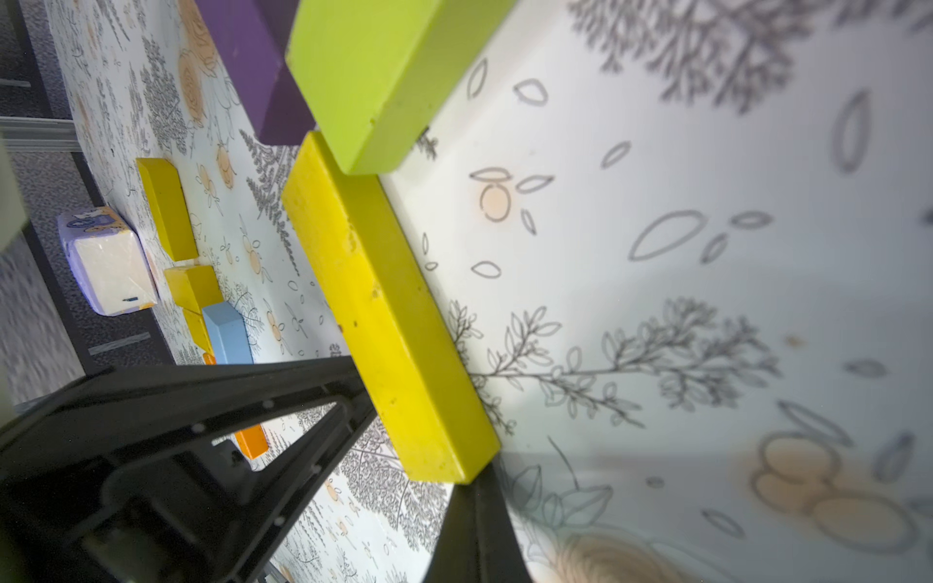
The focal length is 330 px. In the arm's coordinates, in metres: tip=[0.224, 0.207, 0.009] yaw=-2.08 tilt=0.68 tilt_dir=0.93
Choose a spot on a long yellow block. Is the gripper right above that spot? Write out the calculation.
Long yellow block: pixel (192, 282)
Going straight down, the gripper lands at: (481, 470)
Gap right in the picture ~ -0.231 m
Gap up in the picture ~ 0.007 m
Picture right, in the arm's axes = (cos(yaw), sin(yaw)) = (cos(-2.08), sin(-2.08)) = (-0.487, -0.873)
Picture up, in the arm's axes = (-sin(yaw), cos(yaw)) = (0.873, -0.487)
Move = gap right * picture right + gap up * picture up = -0.231 * (-0.487, -0.873) + 0.007 * (0.873, -0.487) = (0.119, 0.198) m
Target = tip + move = (0.224, 0.207) + (0.119, 0.198) = (0.343, 0.405) m
Length of the move = sqrt(0.119**2 + 0.198**2) = 0.231 m
Lined up (within 0.02 m)? 0.231 >= 0.02, so no
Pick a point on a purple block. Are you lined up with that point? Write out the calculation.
Purple block: pixel (248, 25)
Going straight down, the gripper lands at: (481, 470)
Gap right in the picture ~ -0.066 m
Gap up in the picture ~ 0.111 m
Picture right, in the arm's axes = (cos(yaw), sin(yaw)) = (cos(-2.08), sin(-2.08)) = (-0.487, -0.873)
Picture up, in the arm's axes = (-sin(yaw), cos(yaw)) = (0.873, -0.487)
Move = gap right * picture right + gap up * picture up = -0.066 * (-0.487, -0.873) + 0.111 * (0.873, -0.487) = (0.129, 0.004) m
Target = tip + move = (0.224, 0.207) + (0.129, 0.004) = (0.353, 0.211) m
Length of the move = sqrt(0.129**2 + 0.004**2) = 0.129 m
Lined up (within 0.02 m)? 0.129 >= 0.02, so no
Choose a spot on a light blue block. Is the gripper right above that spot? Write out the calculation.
Light blue block: pixel (225, 322)
Going straight down, the gripper lands at: (481, 470)
Gap right in the picture ~ -0.195 m
Gap up in the picture ~ -0.012 m (as if seen from straight overhead; perspective puts the point's pixel above the landing spot)
Picture right, in the arm's axes = (cos(yaw), sin(yaw)) = (cos(-2.08), sin(-2.08)) = (-0.487, -0.873)
Picture up, in the arm's axes = (-sin(yaw), cos(yaw)) = (0.873, -0.487)
Move = gap right * picture right + gap up * picture up = -0.195 * (-0.487, -0.873) + (-0.012) * (0.873, -0.487) = (0.084, 0.176) m
Target = tip + move = (0.224, 0.207) + (0.084, 0.176) = (0.308, 0.383) m
Length of the move = sqrt(0.084**2 + 0.176**2) = 0.195 m
Lined up (within 0.02 m)? 0.195 >= 0.02, so no
